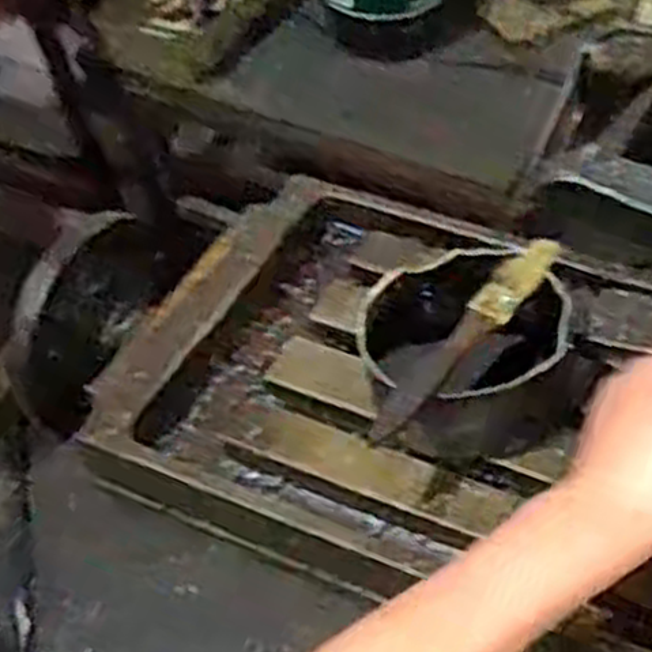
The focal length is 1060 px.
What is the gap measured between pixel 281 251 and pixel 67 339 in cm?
15.1

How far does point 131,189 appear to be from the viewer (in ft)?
6.256

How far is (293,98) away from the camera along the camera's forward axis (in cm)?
173.2

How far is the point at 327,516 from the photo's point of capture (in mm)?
584

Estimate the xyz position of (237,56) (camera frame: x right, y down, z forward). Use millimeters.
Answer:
(-133, -418, 1681)

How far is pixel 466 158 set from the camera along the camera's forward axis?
5.721ft

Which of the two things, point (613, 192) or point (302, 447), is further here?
point (613, 192)

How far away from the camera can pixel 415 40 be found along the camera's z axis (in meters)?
1.674

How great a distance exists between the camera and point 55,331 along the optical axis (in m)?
0.712

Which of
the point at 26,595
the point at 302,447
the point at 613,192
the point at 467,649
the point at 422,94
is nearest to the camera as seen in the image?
the point at 467,649

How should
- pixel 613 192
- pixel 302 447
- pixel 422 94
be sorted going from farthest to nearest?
pixel 422 94
pixel 613 192
pixel 302 447

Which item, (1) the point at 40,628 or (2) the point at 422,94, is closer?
(1) the point at 40,628

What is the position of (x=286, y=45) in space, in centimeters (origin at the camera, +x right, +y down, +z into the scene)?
(-5.8, -44.0, 169.4)

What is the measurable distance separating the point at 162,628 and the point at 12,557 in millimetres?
238

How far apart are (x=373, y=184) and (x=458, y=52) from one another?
10.29 inches

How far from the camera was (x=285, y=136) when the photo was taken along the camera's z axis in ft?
5.843

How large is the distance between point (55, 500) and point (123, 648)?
0.767 ft

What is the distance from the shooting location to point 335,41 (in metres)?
1.688

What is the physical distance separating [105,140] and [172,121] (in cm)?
11.7

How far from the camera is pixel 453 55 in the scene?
1.680 metres

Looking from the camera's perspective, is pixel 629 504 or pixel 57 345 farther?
pixel 57 345

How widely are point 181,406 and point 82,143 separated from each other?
1.300 metres

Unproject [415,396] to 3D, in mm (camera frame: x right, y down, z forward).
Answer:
(44, 35, 518)
